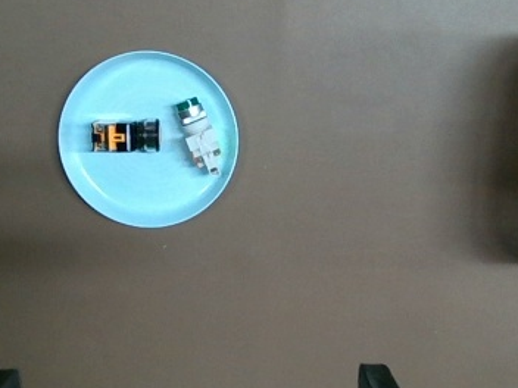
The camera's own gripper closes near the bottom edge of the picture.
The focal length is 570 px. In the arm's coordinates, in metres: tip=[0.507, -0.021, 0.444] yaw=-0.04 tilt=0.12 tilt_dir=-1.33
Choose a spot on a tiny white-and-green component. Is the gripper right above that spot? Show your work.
Tiny white-and-green component: at (197, 141)
Spot straight below the gripper: (205, 141)
Gap right in the picture ~ -0.008 m
Gap up in the picture ~ 0.001 m
Picture right, in the arm's axes = (cos(yaw), sin(yaw)) = (cos(-0.04), sin(-0.04)) = (0.999, -0.040)
Picture up, in the arm's axes = (-sin(yaw), cos(yaw)) = (0.040, 0.999)
Move = gap right * picture right + gap up * picture up = -0.008 * (0.999, -0.040) + 0.001 * (0.040, 0.999) = (-0.008, 0.001) m
Target = tip + move = (0.507, -0.021) + (-0.008, 0.001) = (0.499, -0.020) m
Distance to move = sqrt((-0.008)**2 + 0.001**2) = 0.008 m
Lined up (within 0.02 m)? 0.008 < 0.02, so yes
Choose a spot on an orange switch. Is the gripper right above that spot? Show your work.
Orange switch: at (125, 138)
Spot straight below the gripper: (205, 141)
Gap right in the picture ~ -0.082 m
Gap up in the picture ~ 0.003 m
Picture right, in the arm's axes = (cos(yaw), sin(yaw)) = (cos(-0.04), sin(-0.04)) = (0.999, -0.040)
Picture up, in the arm's axes = (-sin(yaw), cos(yaw)) = (0.040, 0.999)
Move = gap right * picture right + gap up * picture up = -0.082 * (0.999, -0.040) + 0.003 * (0.040, 0.999) = (-0.082, 0.006) m
Target = tip + move = (0.507, -0.021) + (-0.082, 0.006) = (0.425, -0.015) m
Distance to move = sqrt((-0.082)**2 + 0.006**2) = 0.082 m
Lined up (within 0.02 m)? 0.082 >= 0.02, so no
